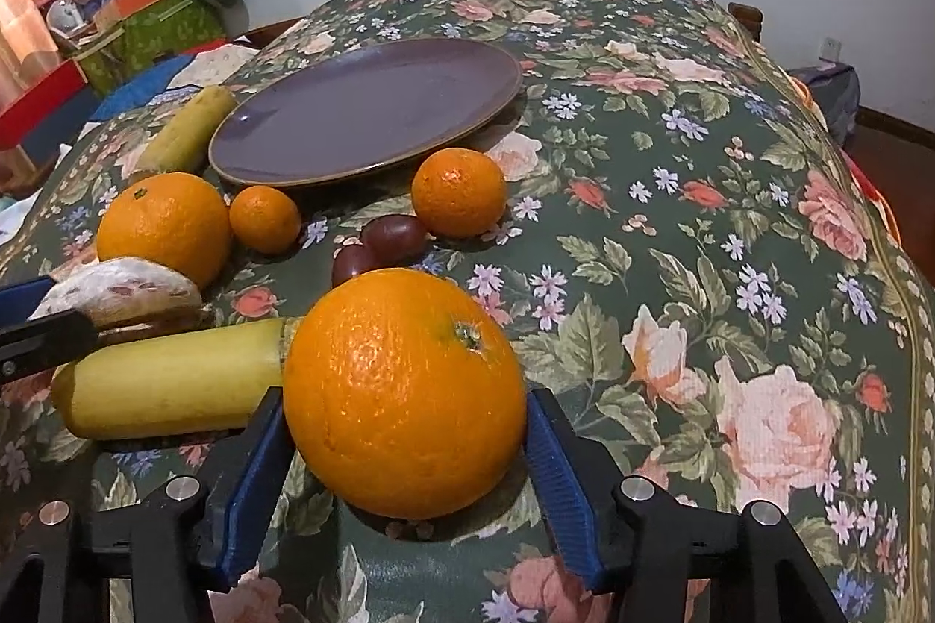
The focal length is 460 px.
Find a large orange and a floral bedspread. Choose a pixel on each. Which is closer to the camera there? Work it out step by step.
Large orange: at (404, 396), depth ≈ 9.2 cm
Floral bedspread: at (690, 268), depth ≈ 15.9 cm
Comparison: 9.2 < 15.9
Closer: large orange
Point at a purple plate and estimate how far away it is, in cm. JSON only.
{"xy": [380, 107], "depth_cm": 27.7}
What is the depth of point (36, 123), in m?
0.81
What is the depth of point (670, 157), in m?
0.20
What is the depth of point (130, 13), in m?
1.15
